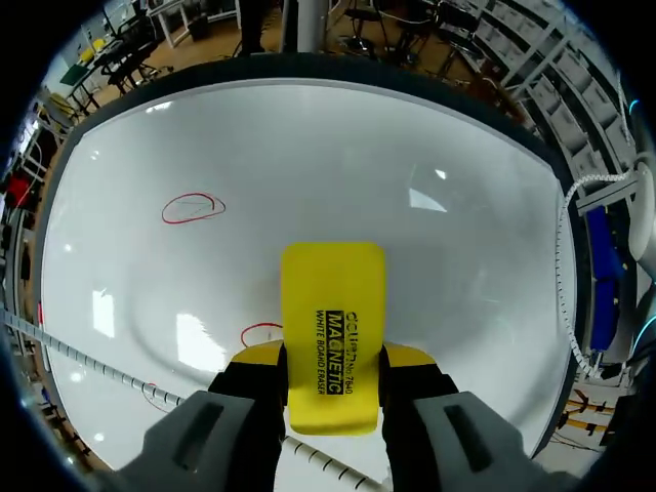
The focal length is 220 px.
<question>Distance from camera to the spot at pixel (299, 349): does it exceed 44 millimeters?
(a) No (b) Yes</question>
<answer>b</answer>
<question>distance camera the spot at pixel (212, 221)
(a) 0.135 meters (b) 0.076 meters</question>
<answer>a</answer>
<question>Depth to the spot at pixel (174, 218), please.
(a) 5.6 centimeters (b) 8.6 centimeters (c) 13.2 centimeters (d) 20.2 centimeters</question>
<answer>c</answer>
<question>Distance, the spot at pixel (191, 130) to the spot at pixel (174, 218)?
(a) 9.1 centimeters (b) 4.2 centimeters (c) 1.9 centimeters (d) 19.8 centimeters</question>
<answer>a</answer>
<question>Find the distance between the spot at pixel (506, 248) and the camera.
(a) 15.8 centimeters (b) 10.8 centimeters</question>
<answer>a</answer>
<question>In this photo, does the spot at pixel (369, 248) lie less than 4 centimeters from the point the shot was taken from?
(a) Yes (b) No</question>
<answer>b</answer>
